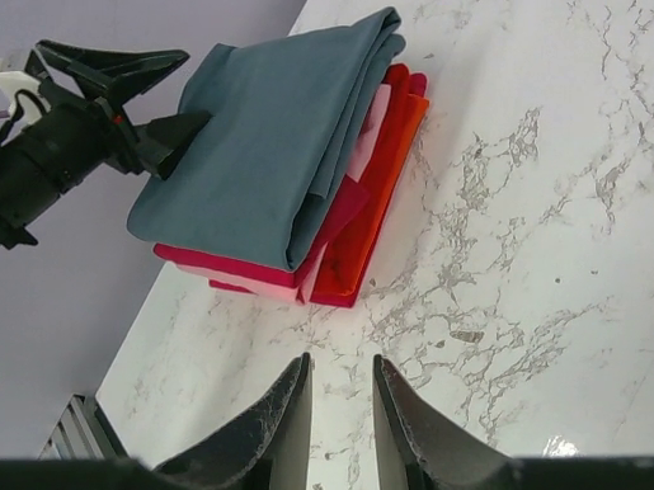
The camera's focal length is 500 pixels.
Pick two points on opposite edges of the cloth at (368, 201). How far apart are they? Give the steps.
Real size ≈ 22.1 cm
Edges: (333, 304), (411, 80)
Size in the image = √((411 - 333)² + (304 - 80)²) = 237 px
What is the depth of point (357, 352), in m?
0.413
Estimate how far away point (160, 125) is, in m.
0.485
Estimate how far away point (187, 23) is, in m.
0.651
